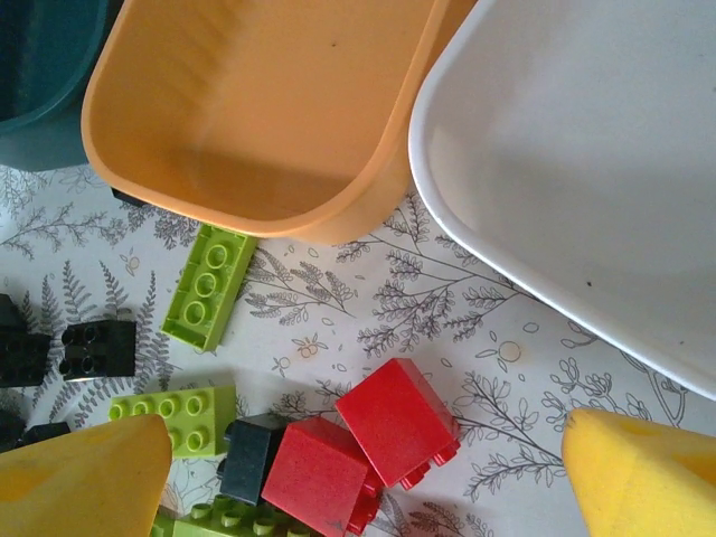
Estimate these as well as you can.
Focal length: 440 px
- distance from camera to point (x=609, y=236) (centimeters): 18.4
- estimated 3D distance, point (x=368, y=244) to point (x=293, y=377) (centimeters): 7.6
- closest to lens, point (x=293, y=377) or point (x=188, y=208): point (x=188, y=208)
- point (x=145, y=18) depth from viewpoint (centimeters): 22.0
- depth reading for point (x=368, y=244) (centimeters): 22.0
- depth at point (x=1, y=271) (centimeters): 30.0
